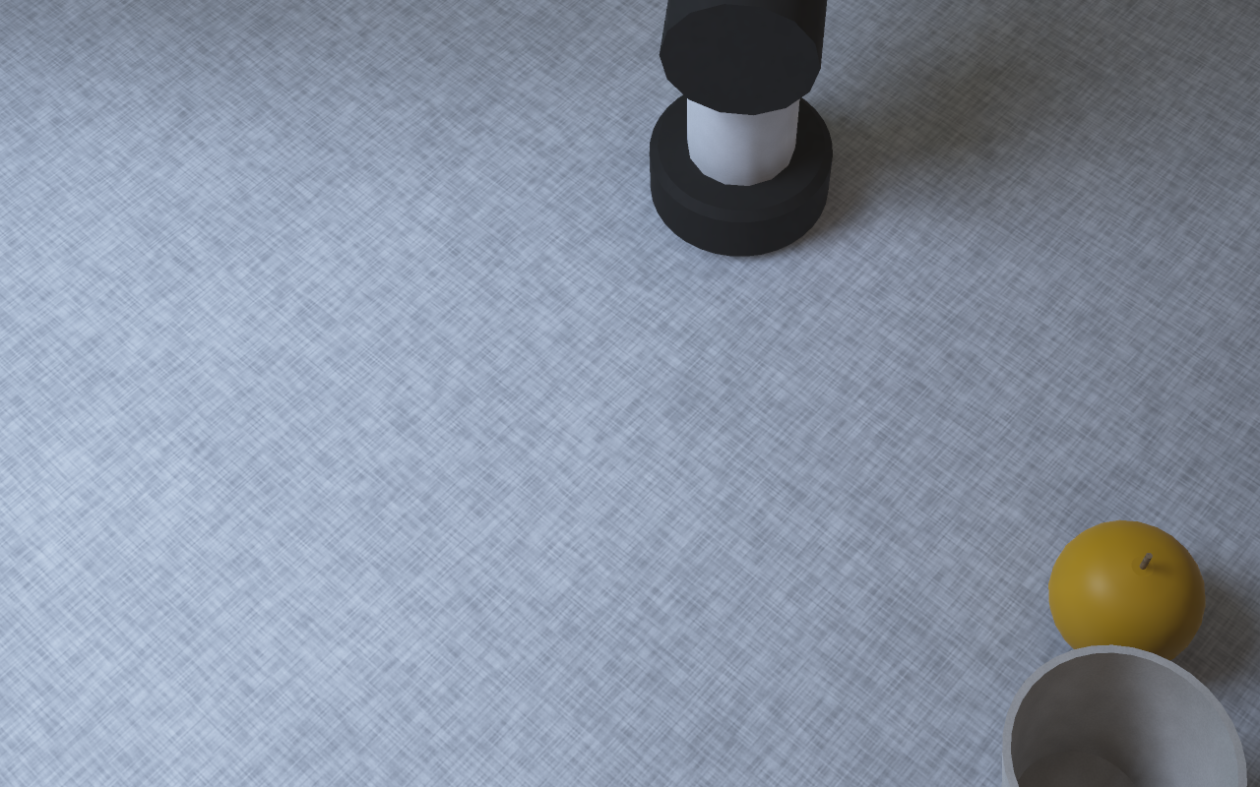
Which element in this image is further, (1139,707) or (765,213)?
(765,213)

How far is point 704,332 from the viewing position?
2.463ft

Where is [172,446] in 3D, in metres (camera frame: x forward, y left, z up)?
(0.728, 0.207, -0.024)

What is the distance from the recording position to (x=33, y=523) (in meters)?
0.710

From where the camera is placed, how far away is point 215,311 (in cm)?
76.5

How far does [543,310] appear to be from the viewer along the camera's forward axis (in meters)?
0.760

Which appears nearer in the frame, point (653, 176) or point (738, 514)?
point (738, 514)

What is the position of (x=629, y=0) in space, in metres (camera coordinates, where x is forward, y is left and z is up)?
(0.859, 0.000, 0.210)

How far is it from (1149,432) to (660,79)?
30.2 cm

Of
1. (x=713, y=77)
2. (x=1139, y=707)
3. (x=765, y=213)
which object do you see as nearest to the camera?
(x=1139, y=707)

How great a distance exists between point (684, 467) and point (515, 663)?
11.6 centimetres

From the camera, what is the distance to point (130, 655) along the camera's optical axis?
0.677m

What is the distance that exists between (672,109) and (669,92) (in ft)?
0.177

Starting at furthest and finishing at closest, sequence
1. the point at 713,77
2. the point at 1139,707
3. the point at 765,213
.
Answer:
the point at 765,213, the point at 713,77, the point at 1139,707

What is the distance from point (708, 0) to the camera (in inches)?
25.21

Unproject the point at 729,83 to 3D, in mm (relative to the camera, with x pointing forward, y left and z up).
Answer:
(674, -42, 130)

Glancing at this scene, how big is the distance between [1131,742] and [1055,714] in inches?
1.34

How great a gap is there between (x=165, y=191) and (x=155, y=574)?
0.210 metres

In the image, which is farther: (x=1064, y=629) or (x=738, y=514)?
(x=738, y=514)

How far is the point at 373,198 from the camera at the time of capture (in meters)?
0.797

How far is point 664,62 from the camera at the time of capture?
669mm

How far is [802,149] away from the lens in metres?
0.760

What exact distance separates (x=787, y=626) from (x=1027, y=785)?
0.376ft
